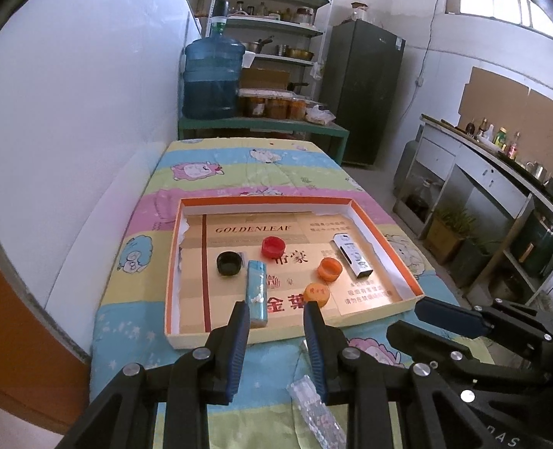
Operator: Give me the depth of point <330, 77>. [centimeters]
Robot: About 183.5 centimeters from the camera.
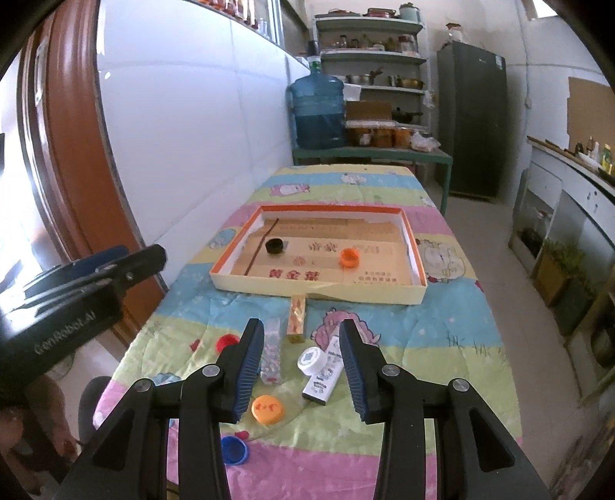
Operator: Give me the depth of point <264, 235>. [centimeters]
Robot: About 44.3 centimeters from the camera.
